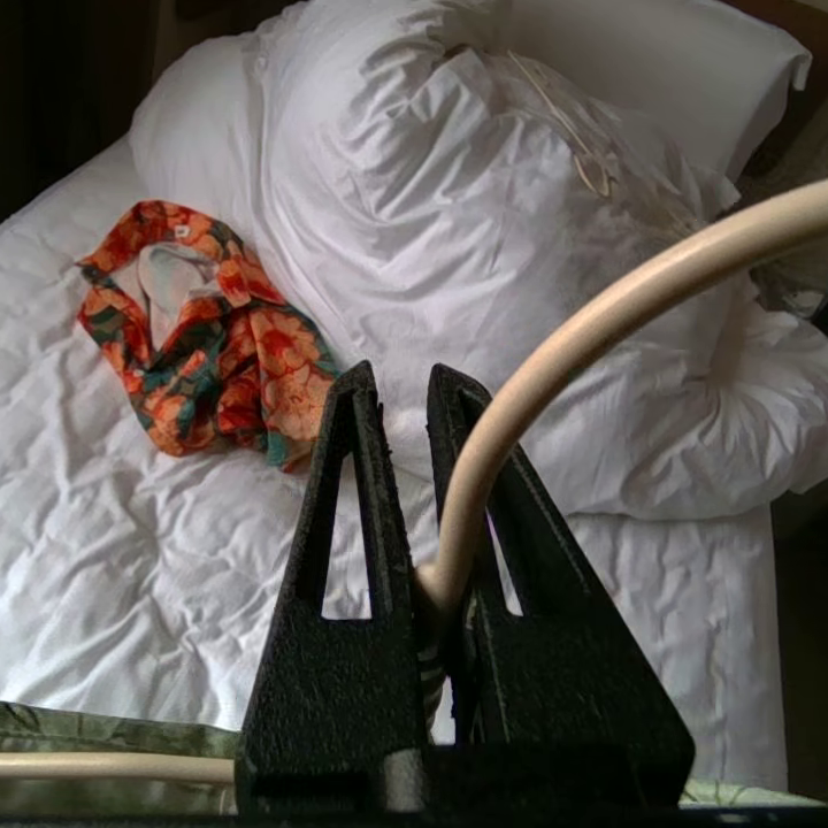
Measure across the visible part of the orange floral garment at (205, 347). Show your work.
True size ≈ 22.4 cm
Endpoints: (135, 409), (274, 288)
Size in pixels = √((274 − 135)² + (409 − 288)²) = 184 px
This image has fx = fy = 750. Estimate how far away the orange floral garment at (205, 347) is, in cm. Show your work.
Distance from the camera = focal length × true size / size in pixels = 750 × 22.4 / 184 = 91.3 cm
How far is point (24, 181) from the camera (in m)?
1.841
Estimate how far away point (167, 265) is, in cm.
96.4
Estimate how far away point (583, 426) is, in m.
0.855
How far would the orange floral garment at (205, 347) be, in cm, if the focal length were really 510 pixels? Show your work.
Distance from the camera = focal length × true size / size in pixels = 510 × 22.4 / 184 = 62.1 cm
